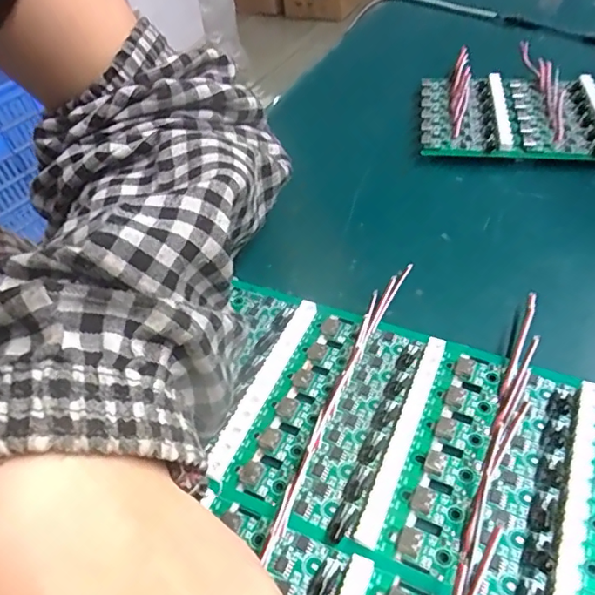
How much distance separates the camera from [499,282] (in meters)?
0.266

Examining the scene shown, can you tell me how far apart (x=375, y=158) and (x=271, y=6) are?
2.450 meters

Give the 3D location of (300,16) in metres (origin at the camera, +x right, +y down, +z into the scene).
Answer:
(0.016, -1.280, 2.407)

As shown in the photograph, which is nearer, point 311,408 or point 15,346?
point 15,346

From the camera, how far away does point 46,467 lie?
122 mm

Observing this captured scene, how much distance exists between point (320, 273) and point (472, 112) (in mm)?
178

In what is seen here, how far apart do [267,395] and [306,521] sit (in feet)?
0.187

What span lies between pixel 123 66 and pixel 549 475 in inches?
9.64

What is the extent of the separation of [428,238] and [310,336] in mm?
99

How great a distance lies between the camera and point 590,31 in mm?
412

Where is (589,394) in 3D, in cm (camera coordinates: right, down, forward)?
(11.7, 3.9, 20.6)

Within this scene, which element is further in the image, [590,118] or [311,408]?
[590,118]

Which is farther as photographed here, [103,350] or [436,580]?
[436,580]

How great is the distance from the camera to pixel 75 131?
0.234 metres

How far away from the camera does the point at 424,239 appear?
295 mm

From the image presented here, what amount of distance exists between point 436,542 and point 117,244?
147mm

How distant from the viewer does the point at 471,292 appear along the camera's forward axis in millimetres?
264

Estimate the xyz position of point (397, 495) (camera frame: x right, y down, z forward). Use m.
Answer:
(0.037, 0.074, 0.191)

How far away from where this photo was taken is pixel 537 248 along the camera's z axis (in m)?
0.281

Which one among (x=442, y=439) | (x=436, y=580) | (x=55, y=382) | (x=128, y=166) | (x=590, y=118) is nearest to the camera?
(x=55, y=382)

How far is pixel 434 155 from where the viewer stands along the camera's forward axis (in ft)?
1.121

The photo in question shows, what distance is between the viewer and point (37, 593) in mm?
103

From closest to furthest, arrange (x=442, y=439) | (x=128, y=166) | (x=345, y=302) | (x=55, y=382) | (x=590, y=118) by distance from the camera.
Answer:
1. (x=55, y=382)
2. (x=442, y=439)
3. (x=128, y=166)
4. (x=345, y=302)
5. (x=590, y=118)
